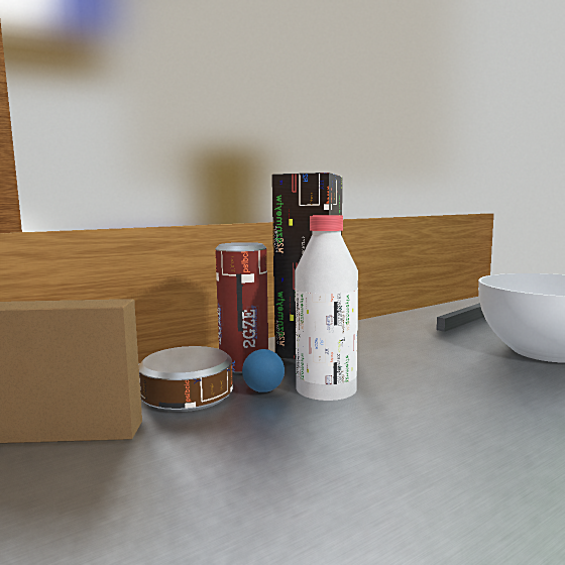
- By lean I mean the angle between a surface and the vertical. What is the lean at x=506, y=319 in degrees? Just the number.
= 18
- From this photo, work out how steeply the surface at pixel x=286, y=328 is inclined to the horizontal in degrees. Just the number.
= 90
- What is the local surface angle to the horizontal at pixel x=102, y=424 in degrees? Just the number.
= 90
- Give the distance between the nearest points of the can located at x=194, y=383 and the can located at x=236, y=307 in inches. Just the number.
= 0.6
